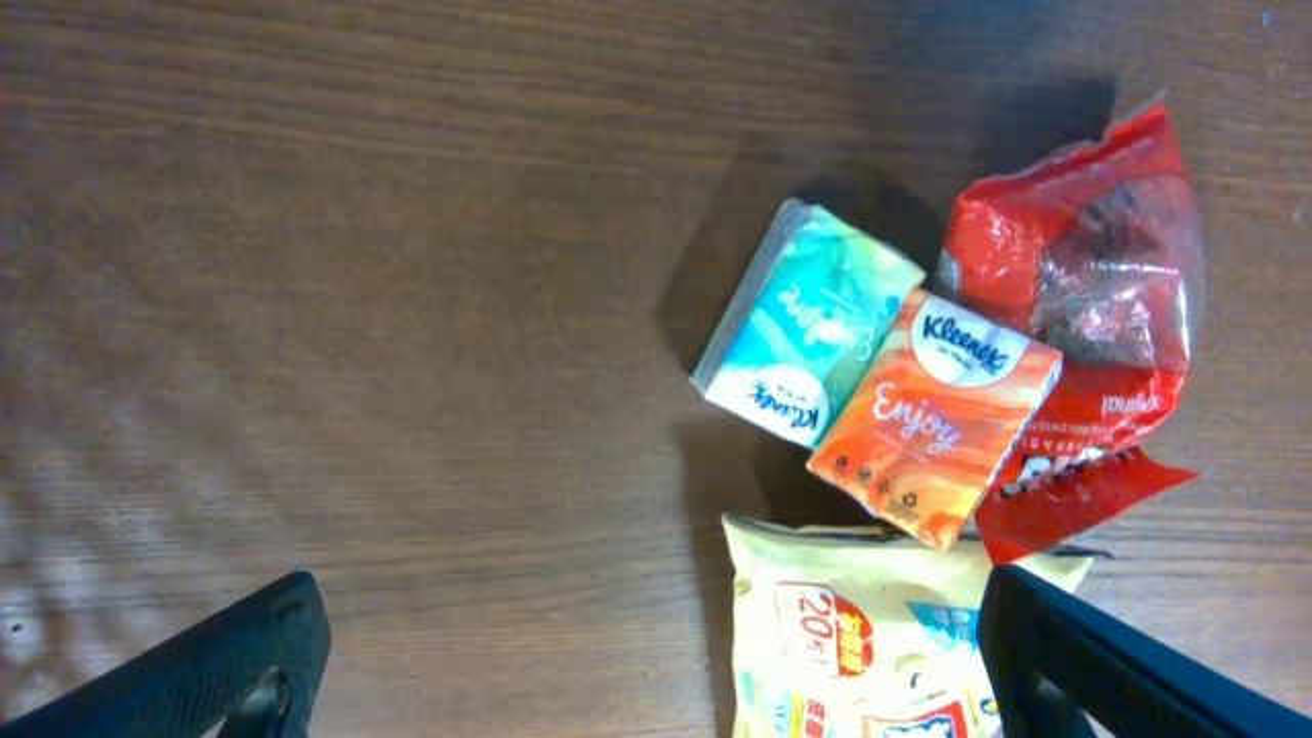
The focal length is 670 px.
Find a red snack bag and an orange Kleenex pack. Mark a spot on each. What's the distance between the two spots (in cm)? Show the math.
Red snack bag: pixel (1073, 253), depth ≈ 21.6 cm
Orange Kleenex pack: pixel (917, 443), depth ≈ 21.9 cm
Difference across the image ≈ 8.0 cm
Depth difference = 21.9 − 21.6 = 0.3 cm
Distance = √(difference across the image² + depth difference²) = √(8.0² + 0.3²) = 8.0 cm
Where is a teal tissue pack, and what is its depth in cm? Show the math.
Pixel: (831, 279)
Edge pixels: (755, 420), (858, 231)
Apparent size = √((858 − 755)² + (420 − 231)²) = 215 px
Actual size ≈ 7.3 cm
Distance from the camera = focal length × actual size ÷ apparent size = 670 × 7.3 ÷ 215 = 22.7 cm
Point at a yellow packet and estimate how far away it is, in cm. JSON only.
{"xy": [857, 665], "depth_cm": 23.6}
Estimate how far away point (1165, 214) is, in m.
0.228
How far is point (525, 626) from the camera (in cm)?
26.5
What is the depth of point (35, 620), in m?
0.231
